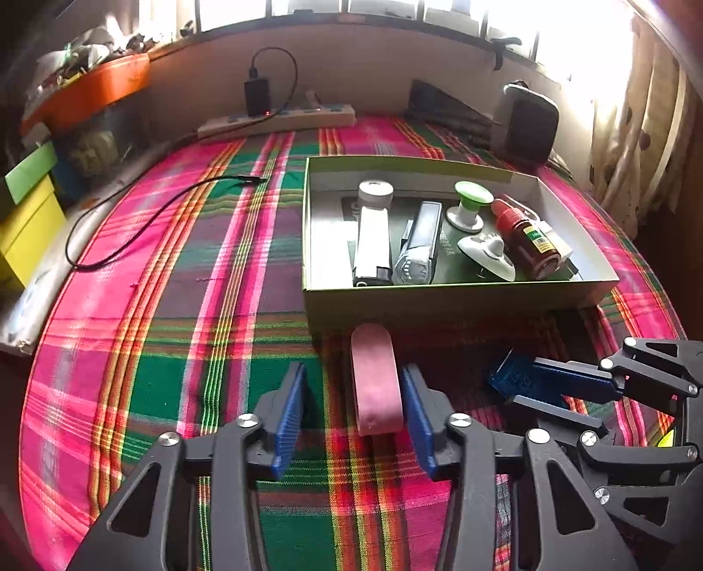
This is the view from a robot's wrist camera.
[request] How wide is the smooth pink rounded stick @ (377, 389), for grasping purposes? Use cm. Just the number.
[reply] 1.8
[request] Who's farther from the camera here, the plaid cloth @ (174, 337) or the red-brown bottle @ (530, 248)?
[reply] red-brown bottle
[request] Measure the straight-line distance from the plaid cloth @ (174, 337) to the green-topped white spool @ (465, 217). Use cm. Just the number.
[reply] 22.6
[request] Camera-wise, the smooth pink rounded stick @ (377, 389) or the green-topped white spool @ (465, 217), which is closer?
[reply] smooth pink rounded stick
